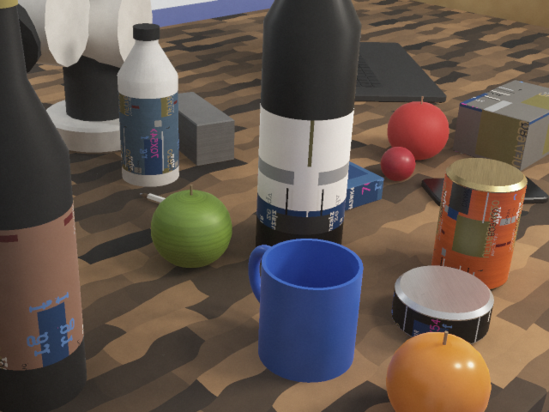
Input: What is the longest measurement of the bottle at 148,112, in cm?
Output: 18.8 centimetres.
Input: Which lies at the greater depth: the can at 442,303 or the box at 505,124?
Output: The box.
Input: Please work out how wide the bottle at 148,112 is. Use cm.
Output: 6.7 centimetres.
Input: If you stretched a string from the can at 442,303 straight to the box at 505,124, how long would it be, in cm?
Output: 42.7 centimetres.
